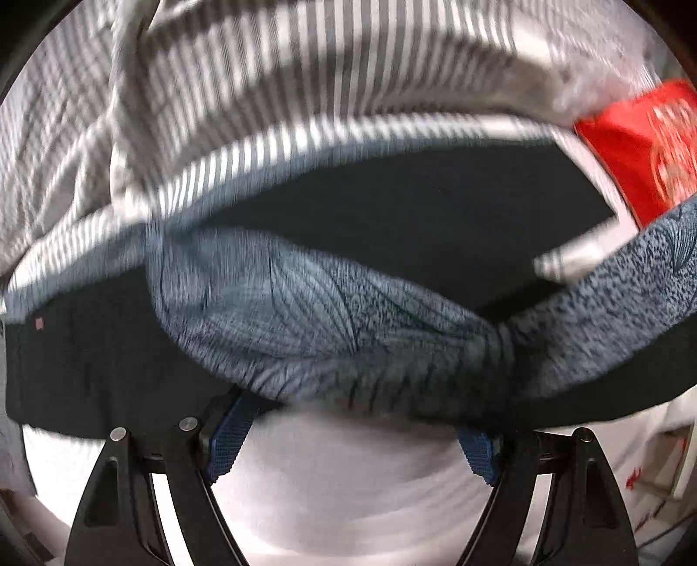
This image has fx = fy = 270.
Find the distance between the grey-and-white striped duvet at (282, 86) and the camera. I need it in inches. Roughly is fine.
about 7 inches

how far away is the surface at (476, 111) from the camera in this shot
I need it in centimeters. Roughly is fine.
about 23 centimeters

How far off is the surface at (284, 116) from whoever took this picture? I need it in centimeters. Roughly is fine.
about 21 centimeters

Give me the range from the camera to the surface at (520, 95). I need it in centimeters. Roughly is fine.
about 21 centimeters

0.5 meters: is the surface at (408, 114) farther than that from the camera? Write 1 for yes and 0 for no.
0

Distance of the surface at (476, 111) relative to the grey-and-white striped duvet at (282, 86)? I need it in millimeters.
about 216 millimeters

